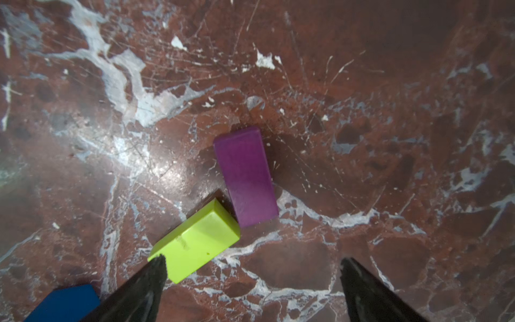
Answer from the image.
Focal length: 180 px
Compute the real length of the purple block @ (238, 146). 6.0 cm
How broad is the purple block @ (238, 146)? 2.8 cm
How far is the dark blue block @ (67, 304) from where the picture was taken? 13.6 cm
